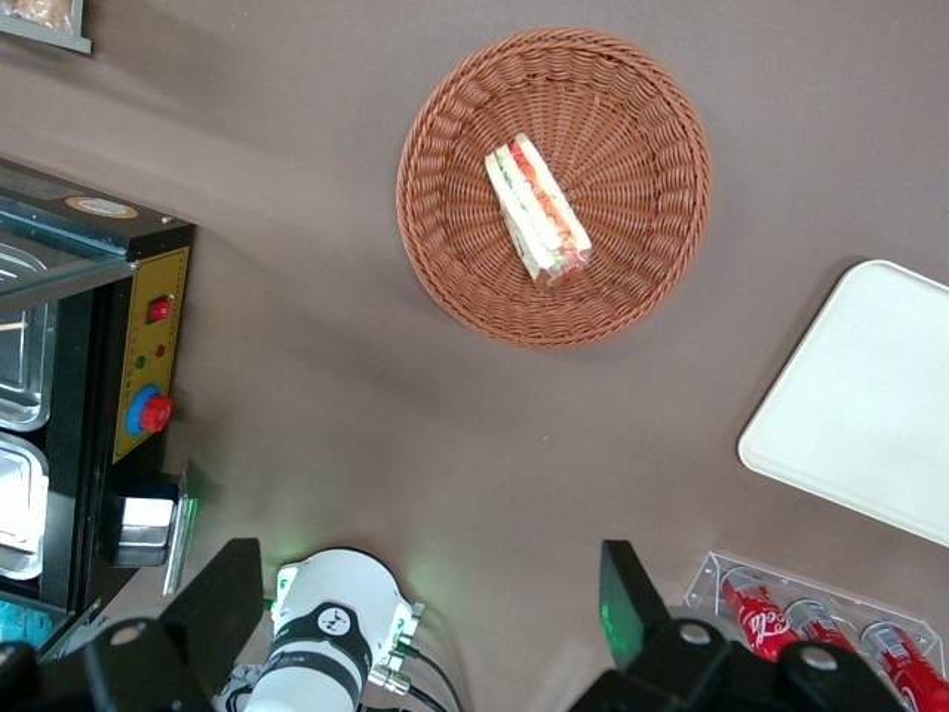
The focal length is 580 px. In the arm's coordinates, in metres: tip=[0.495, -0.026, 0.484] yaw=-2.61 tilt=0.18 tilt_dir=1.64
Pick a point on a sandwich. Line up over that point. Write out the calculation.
Sandwich: at (537, 212)
Going straight down, the gripper lands at: (498, 271)
Gap right in the image ≈ 0.038 m
Gap up in the image ≈ 0.066 m
Image right, in the arm's axes = (cos(yaw), sin(yaw)) = (cos(-2.61), sin(-2.61)) = (-0.862, -0.507)
Image up, in the arm's axes = (-sin(yaw), cos(yaw)) = (0.507, -0.862)
Move = gap right × image right + gap up × image up = 0.038 × (-0.862, -0.507) + 0.066 × (0.507, -0.862) = (0.001, -0.076) m
Target = tip + move = (0.495, -0.026) + (0.001, -0.076) = (0.496, -0.102) m
Length of the move = √(0.001² + (-0.076)²) = 0.076 m
Lined up before the move (within 0.02 m)? 0.076 ≥ 0.02, so no
